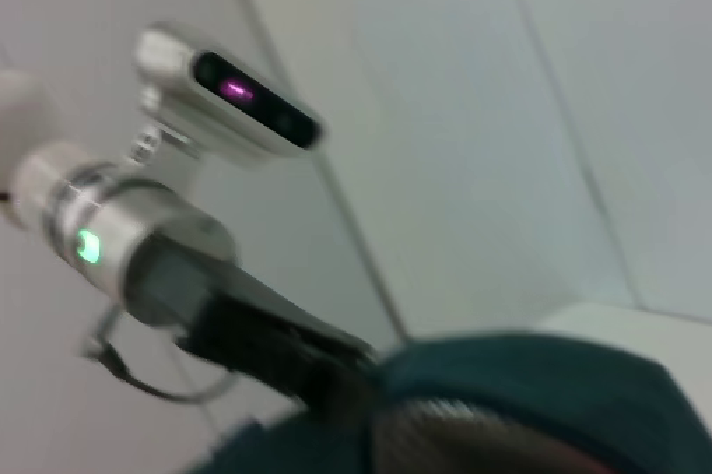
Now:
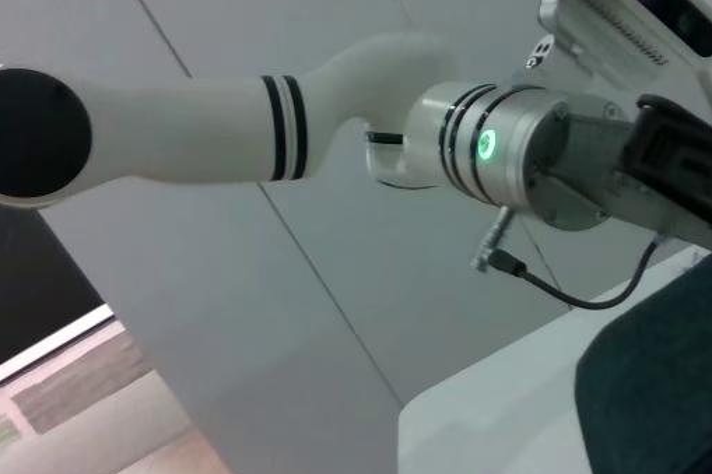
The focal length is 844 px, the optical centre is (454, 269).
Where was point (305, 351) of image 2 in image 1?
out of view
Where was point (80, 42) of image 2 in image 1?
out of view
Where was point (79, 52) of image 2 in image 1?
out of view
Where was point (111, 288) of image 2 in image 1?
out of view
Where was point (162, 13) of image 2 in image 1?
out of view
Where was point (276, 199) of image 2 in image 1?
out of view
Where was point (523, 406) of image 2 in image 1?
out of view
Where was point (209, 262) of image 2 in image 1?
out of view
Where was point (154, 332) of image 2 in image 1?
out of view
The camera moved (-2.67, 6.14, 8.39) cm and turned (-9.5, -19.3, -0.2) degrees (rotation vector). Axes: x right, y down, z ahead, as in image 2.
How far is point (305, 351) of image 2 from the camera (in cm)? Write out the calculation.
In image 1: out of view, so can't triangulate
Depth ≈ 146.9 cm
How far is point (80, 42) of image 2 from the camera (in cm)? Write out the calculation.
In image 1: out of view, so can't triangulate
Depth ≈ 125.6 cm
